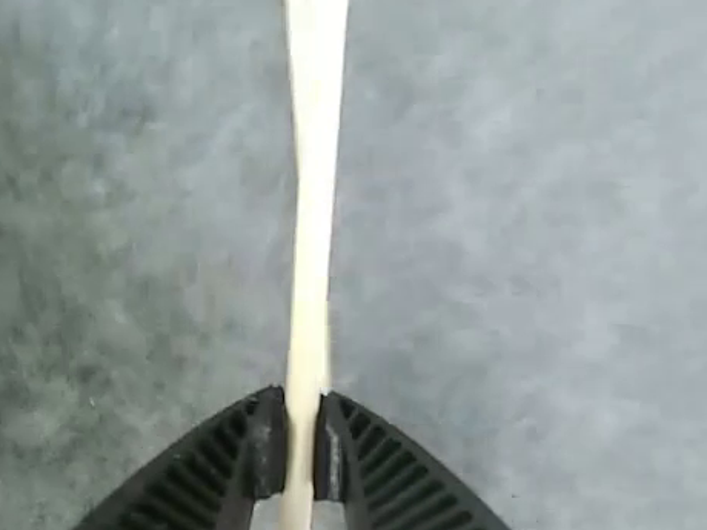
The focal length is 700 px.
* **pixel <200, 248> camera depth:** 23 cm
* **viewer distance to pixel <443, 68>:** 28 cm
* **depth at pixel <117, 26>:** 22 cm
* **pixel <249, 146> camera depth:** 24 cm
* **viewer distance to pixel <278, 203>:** 25 cm
